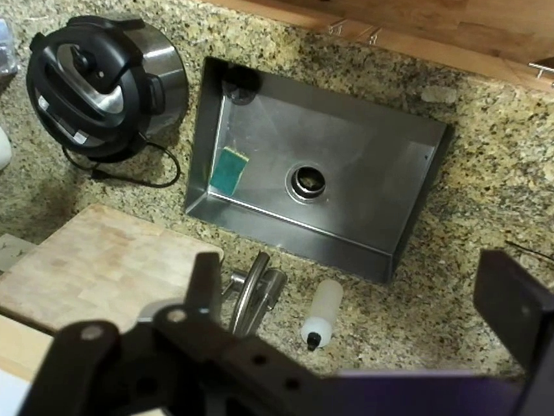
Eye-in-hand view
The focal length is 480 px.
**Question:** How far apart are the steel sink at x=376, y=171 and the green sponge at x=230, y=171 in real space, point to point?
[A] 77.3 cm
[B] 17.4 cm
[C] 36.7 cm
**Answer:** [C]

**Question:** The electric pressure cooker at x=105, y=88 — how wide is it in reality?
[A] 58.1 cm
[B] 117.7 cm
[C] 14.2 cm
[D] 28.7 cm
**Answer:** [D]

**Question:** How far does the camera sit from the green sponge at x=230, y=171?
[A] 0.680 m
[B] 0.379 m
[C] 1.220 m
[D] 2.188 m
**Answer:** [C]

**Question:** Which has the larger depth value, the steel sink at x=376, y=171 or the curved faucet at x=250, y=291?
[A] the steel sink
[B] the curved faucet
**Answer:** [A]

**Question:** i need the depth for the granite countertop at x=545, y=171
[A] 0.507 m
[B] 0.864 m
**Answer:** [B]

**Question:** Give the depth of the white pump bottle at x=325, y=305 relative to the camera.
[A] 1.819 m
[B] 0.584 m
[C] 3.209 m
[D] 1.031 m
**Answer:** [D]

